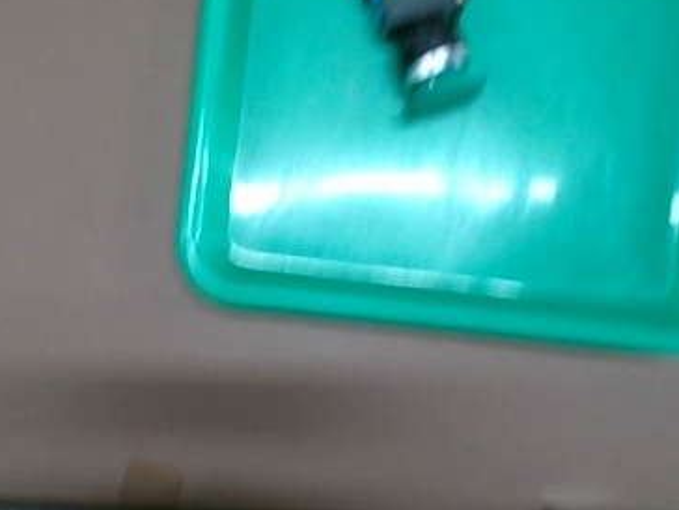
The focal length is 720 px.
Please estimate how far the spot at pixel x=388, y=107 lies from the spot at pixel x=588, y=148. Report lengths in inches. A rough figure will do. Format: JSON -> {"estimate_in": 4}
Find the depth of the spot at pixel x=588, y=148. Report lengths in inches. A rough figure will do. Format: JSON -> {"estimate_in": 14}
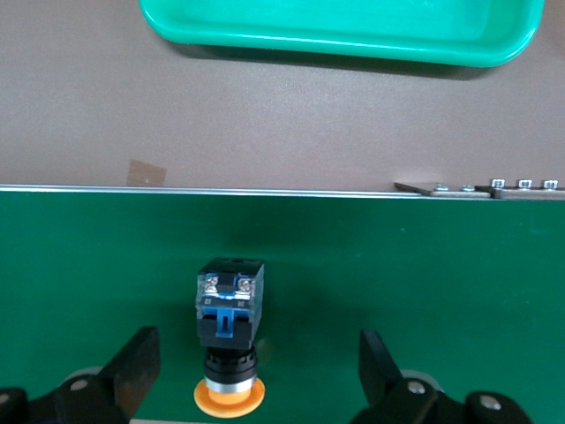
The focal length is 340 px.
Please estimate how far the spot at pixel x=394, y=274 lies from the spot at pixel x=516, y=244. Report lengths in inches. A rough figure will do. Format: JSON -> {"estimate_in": 3}
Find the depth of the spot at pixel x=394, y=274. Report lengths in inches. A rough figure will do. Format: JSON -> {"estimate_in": 8}
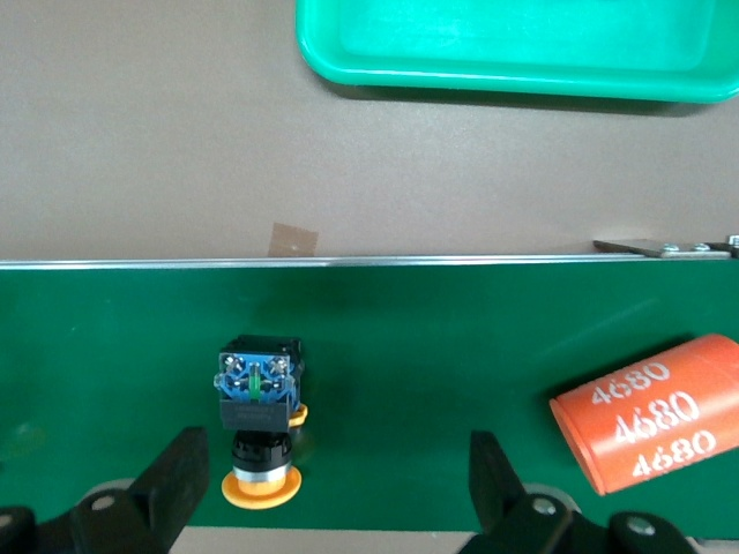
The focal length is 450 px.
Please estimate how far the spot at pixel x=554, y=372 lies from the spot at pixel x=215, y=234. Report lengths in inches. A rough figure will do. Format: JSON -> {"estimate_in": 9}
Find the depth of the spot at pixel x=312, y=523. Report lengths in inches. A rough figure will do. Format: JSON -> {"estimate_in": 9}
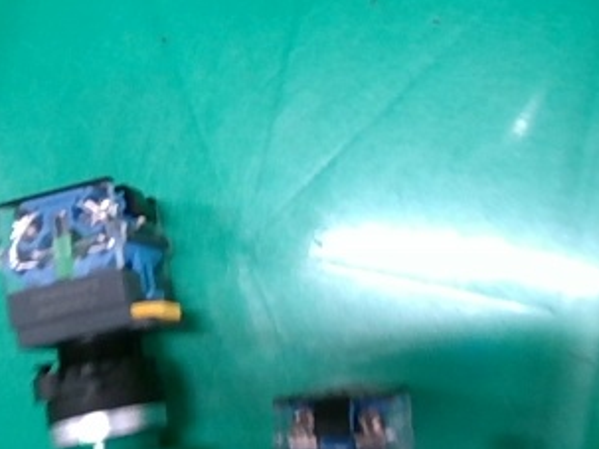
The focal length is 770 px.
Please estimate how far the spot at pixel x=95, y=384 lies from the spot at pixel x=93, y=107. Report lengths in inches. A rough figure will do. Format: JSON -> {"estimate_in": 3}
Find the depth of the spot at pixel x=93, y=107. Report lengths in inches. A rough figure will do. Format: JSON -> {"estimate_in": 10}
